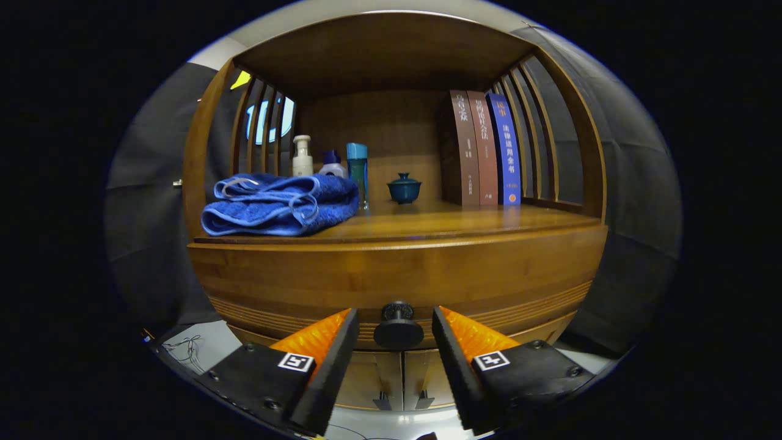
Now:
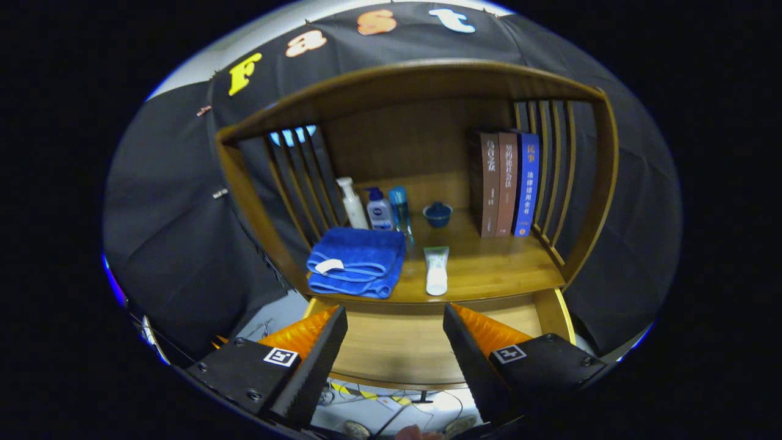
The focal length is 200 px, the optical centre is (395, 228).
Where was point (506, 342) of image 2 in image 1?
on the gripper
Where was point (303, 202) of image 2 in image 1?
[251, 144]
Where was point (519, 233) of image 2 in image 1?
[509, 201]
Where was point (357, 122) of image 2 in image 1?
[332, 102]
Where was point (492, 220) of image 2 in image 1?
[474, 180]
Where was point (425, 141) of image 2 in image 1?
[394, 122]
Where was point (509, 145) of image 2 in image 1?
[479, 100]
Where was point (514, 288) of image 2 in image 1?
[539, 226]
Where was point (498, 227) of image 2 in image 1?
[481, 191]
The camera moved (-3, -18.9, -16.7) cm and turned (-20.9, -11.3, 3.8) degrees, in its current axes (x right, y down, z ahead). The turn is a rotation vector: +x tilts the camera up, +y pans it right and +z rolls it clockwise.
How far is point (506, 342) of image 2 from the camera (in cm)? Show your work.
Same point in image 1: it moves with the camera, so can't triangulate
Estimated depth ≈ 7.6 cm
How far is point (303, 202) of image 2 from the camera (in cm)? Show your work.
Same point in image 1: (251, 144)
Lens distortion: too large to triangulate
Estimated depth ≈ 40.5 cm
